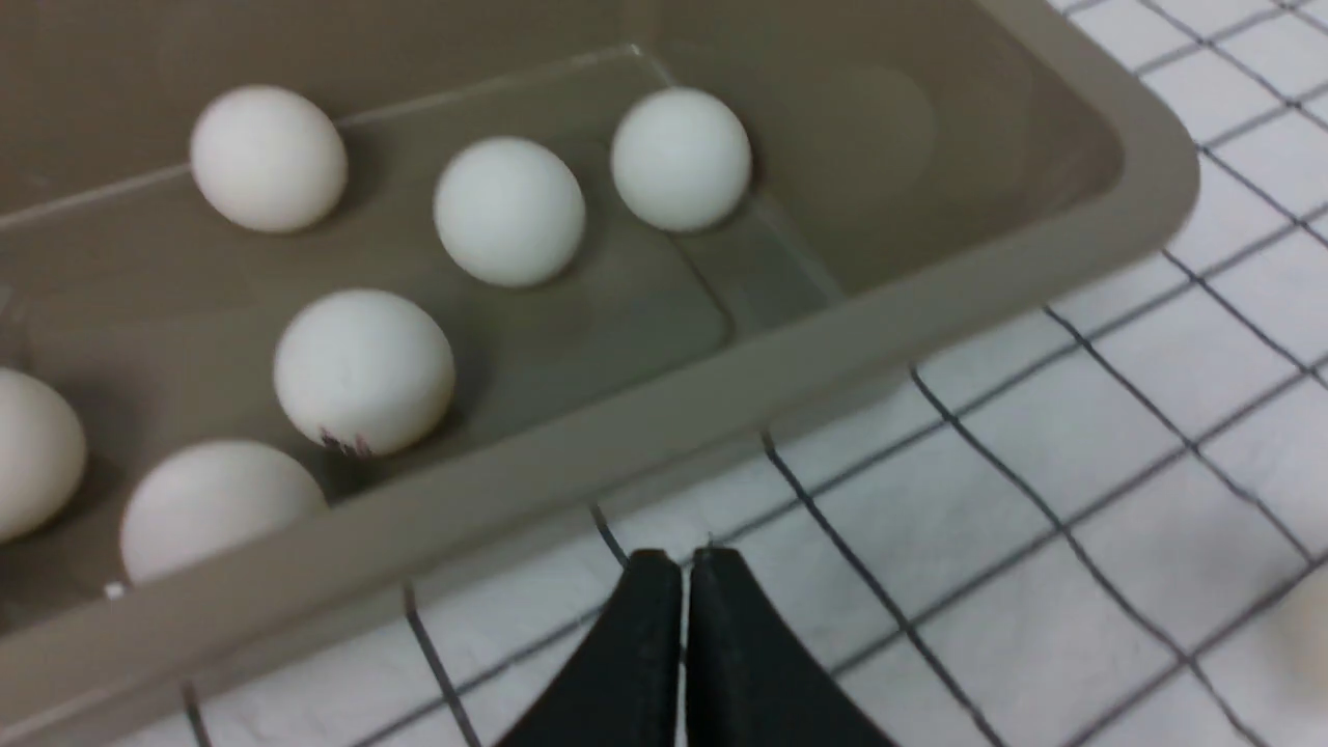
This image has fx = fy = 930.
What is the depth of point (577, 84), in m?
0.326
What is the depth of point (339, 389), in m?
0.213
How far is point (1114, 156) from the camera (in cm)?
18.7
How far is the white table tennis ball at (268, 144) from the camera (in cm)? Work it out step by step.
Physical size ≈ 4.2 cm
Edge pixels: (268, 86), (268, 231)
Size in the image = 231 - 86 = 145 px
Depth = focal length * physical size / size in the image = 930 * 4.2 / 145 = 26.9 cm
